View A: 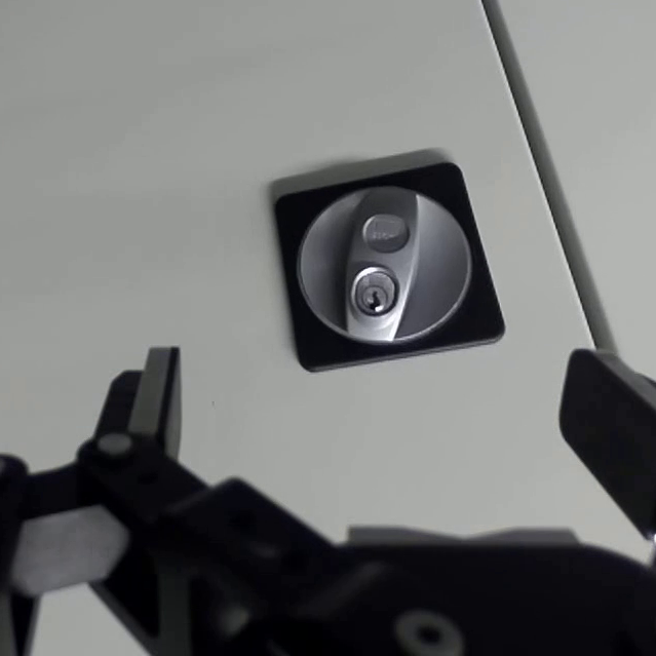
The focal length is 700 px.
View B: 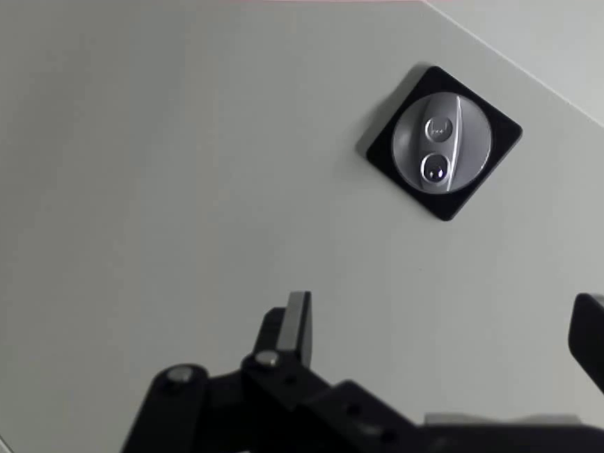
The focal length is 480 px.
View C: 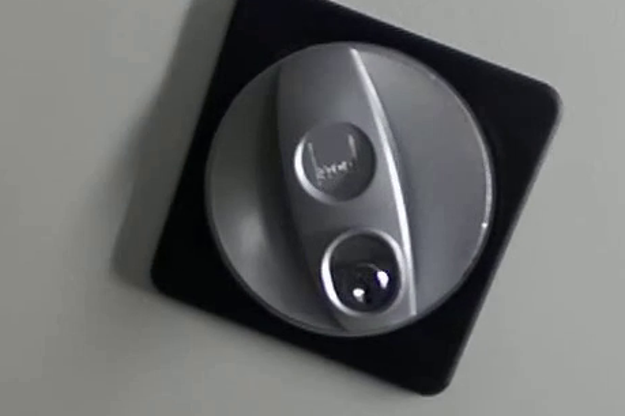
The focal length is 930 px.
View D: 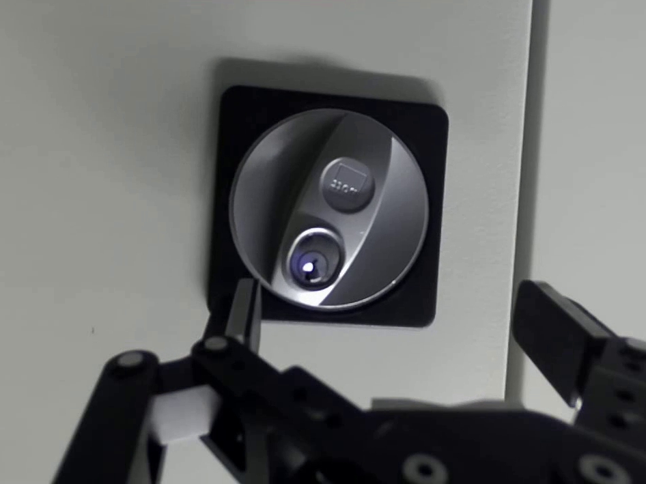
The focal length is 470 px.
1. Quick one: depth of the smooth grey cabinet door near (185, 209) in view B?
Roughly 46.1 centimeters from the viewpoint.
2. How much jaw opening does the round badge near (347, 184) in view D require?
I'd put it at 1.9 centimeters.
